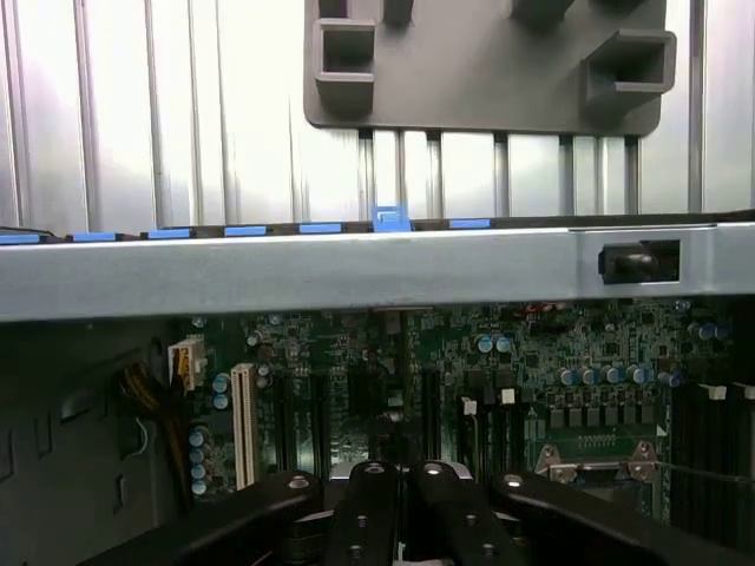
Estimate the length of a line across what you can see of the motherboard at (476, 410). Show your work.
True span ≈ 27.2 cm
Edges: (192, 410), (671, 410)
Span in pixels = 671 - 192 = 479 px
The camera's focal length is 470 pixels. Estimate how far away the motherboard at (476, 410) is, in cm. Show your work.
Distance = focal length * true span / span in pixels = 470 * 27.2 / 479 = 26.7 cm
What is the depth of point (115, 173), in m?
0.266
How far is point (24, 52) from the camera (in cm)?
26.1
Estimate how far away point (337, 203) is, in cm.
27.3
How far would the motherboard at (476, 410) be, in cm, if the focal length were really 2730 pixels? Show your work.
Distance = focal length * true span / span in pixels = 2730 * 27.2 / 479 = 155.0 cm
